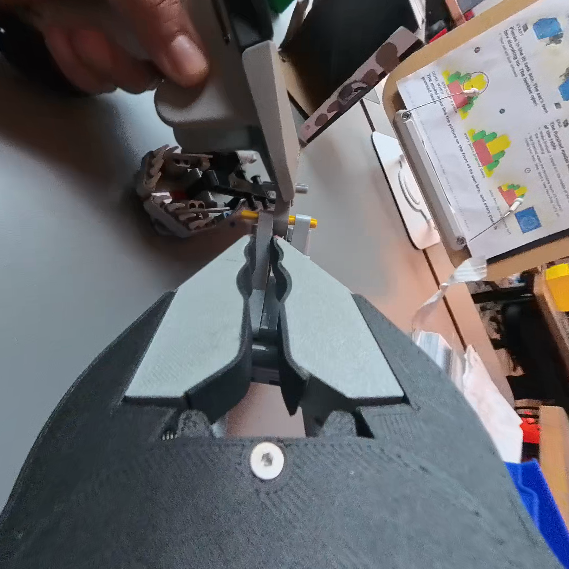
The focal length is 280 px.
[INFO] true distance point (102,411) to the yellow axle at (249,215) (mm): 107
[INFO] depth at the instruction sheet at (511,111) (mm): 383
[INFO] point (476,204)/the yellow axle at (249,215) farther from lens: point (476,204)
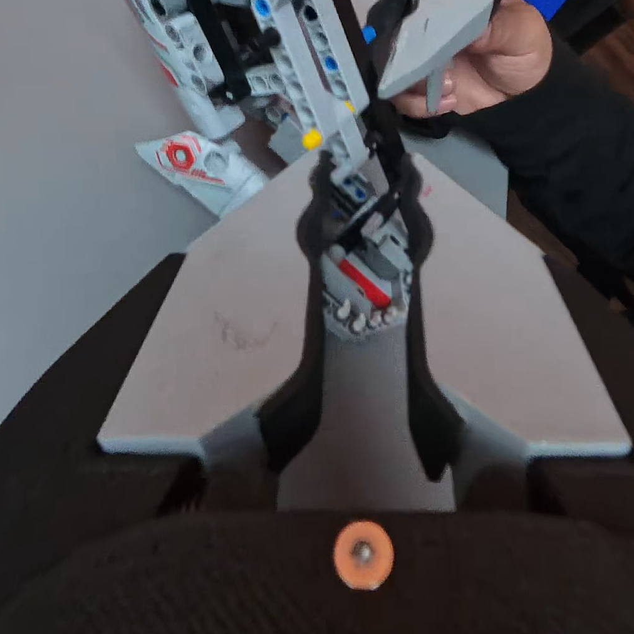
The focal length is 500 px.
[INFO] true distance point (16,10) to point (235,465) (mm): 205
[INFO] depth at point (66,188) (mm): 177
[INFO] point (347,323)/point (590,468) farther from lens: point (347,323)
